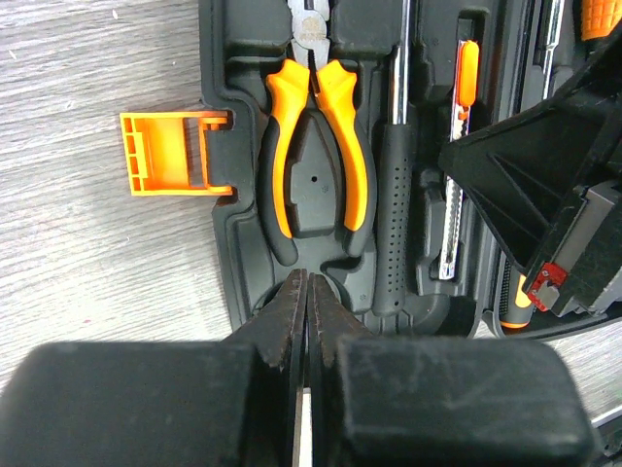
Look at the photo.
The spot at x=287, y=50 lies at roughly 162 millimeters from the camera.
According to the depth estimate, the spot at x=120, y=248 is 184 millimeters from the camera.
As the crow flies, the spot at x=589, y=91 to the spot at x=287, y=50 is 111 millimeters.
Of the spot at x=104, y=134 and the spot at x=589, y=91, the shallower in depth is the spot at x=589, y=91.
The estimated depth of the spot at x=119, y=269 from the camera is 187 millimeters.
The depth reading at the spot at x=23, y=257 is 172 millimeters.
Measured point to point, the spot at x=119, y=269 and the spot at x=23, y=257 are 40 millimeters apart.
